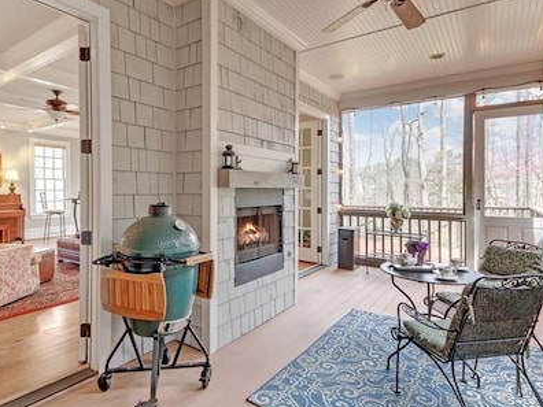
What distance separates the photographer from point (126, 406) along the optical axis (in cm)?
211

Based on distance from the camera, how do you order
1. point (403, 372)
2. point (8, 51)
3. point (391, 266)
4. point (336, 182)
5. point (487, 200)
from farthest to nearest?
point (336, 182)
point (487, 200)
point (8, 51)
point (391, 266)
point (403, 372)

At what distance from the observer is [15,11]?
3.13 m

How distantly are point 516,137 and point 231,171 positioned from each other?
4345 mm

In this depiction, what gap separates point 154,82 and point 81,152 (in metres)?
0.83

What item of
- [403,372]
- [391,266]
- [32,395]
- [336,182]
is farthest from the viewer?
[336,182]

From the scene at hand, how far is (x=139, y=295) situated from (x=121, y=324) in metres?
0.79

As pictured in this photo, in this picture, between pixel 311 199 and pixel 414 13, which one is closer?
pixel 414 13

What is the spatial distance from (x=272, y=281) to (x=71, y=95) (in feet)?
15.7

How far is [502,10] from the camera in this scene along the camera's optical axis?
12.0 ft

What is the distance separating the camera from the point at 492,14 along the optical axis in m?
3.75

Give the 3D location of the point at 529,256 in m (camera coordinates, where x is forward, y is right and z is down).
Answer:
(3.23, 2.09, 0.44)

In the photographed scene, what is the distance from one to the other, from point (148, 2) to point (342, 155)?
437 cm

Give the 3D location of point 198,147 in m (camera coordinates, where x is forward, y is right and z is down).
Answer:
(2.91, -0.62, -0.46)

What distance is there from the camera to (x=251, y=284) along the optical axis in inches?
135

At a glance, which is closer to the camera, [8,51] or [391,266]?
[391,266]

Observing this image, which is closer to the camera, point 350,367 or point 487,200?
point 350,367

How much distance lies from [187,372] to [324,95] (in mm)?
4819

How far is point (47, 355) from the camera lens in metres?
2.65

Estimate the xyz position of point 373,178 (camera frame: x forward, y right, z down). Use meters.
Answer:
(6.30, 1.67, -0.42)

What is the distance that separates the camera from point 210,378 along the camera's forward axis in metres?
2.44

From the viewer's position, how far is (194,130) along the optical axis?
293cm

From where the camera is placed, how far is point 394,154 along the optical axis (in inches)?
241
